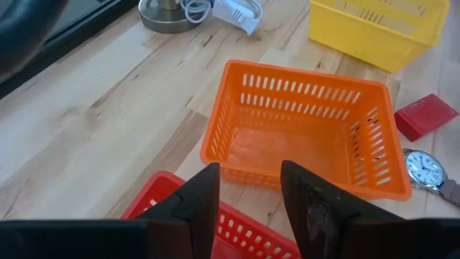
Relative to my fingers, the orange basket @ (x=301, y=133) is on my right.
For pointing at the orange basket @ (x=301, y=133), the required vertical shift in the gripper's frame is down.
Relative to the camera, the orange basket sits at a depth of 0.252 m.
